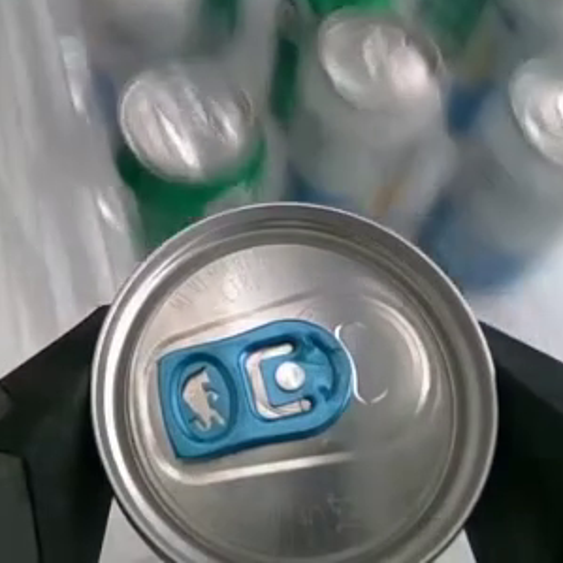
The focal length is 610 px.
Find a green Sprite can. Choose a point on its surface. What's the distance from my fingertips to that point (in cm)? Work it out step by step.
Where the fingertips would meet: pixel (275, 328), depth: about 10.9 cm
Green Sprite can: pixel (193, 147), depth: about 23.6 cm
Forward = object depth - fingertip depth = 23.6 - 10.9 = 12.7 cm
Right of the fingertips: about -2.0 cm
Down from the fingertips: about -4.8 cm
Total distance = sqrt(forward^2 + right^2 + down^2) = sqrt(12.7^2 + (-2.0)^2 + (-4.8)^2) = 13.7 cm
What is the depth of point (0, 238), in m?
0.358
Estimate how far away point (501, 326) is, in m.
0.337
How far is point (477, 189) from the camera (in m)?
0.280
